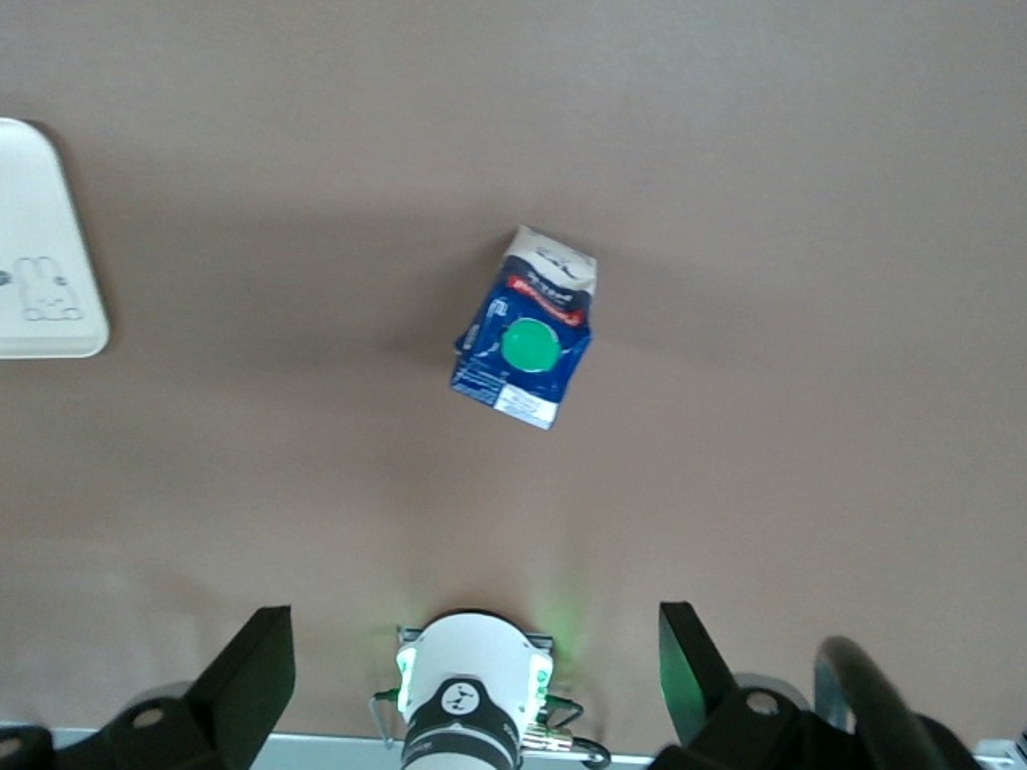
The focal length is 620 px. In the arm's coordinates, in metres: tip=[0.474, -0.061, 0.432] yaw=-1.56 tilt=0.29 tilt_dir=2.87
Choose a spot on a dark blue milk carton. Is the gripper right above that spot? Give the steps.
Dark blue milk carton: at (525, 340)
Spot straight below the gripper: (527, 333)
Gap right in the picture ≈ -0.001 m
Gap up in the picture ≈ -0.005 m
Picture right, in the arm's axes = (cos(yaw), sin(yaw)) = (cos(-1.56), sin(-1.56)) = (0.011, -1.000)
Picture up, in the arm's axes = (-sin(yaw), cos(yaw)) = (1.000, 0.011)
Move = gap right × picture right + gap up × picture up = -0.001 × (0.011, -1.000) + (-0.005) × (1.000, 0.011) = (-0.005, 0.001) m
New position = tip + move = (0.474, -0.061) + (-0.005, 0.001) = (0.469, -0.060) m
Length of the move = √((-0.005)² + 0.001²) = 0.005 m
Lined up (within 0.02 m)? 0.005 < 0.02, so yes
